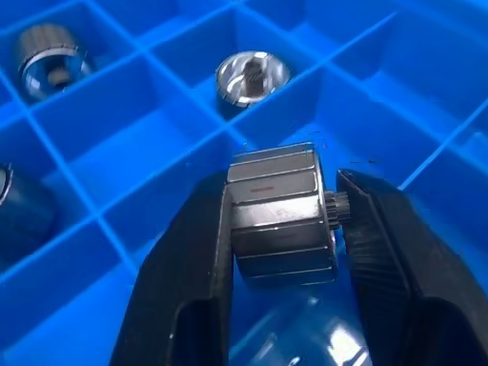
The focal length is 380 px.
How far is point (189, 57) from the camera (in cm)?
17.9
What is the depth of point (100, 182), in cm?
15.8
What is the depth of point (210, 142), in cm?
13.2
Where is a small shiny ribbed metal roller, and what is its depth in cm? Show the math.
Location: (52, 62)
Edge pixels: (19, 71), (78, 45)
Span in the image = √((78 - 19)² + (71 - 45)²) = 64 px
Real span ≈ 2.8 cm
Distance from the camera = focal length · real span / span in the image = 380 · 2.8 / 64 = 16.6 cm
